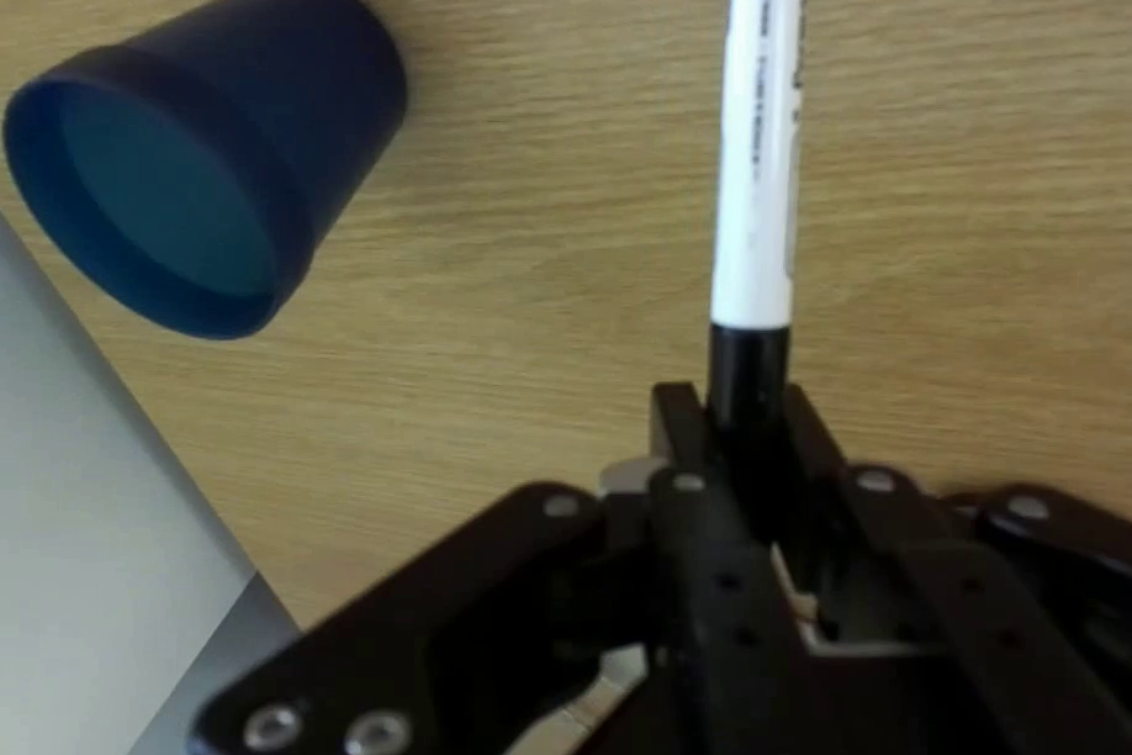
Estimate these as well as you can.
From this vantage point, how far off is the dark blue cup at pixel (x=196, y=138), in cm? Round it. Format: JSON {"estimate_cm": 19}
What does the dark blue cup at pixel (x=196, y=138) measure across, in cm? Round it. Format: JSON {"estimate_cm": 7}
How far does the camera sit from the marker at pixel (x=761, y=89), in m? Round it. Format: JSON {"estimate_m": 0.13}
